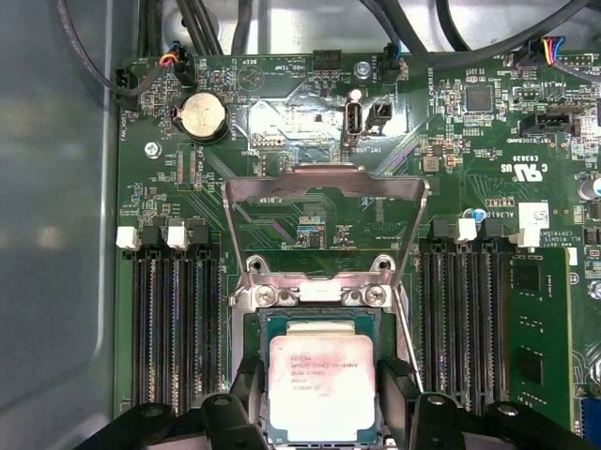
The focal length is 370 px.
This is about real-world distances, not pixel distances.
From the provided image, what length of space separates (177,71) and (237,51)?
1.53 inches

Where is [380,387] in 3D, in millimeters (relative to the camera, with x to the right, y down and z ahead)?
(34, 64, 151)

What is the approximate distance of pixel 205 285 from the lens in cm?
16.2

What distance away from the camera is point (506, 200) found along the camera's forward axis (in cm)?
16.3

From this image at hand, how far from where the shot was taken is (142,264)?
16.1 centimetres

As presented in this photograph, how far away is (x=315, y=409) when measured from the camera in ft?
0.497

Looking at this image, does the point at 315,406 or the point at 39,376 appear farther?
the point at 315,406

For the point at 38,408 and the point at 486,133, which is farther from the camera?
the point at 486,133

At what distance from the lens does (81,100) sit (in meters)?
0.145

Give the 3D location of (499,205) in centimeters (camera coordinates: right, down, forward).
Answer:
(8.9, -1.0, 16.3)

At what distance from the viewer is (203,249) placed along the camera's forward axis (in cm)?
15.2

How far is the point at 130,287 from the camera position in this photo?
0.162m

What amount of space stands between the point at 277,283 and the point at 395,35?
10.8 cm

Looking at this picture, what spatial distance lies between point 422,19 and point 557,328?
0.151 metres

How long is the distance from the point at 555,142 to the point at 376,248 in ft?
0.306

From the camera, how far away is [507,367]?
6.00 inches
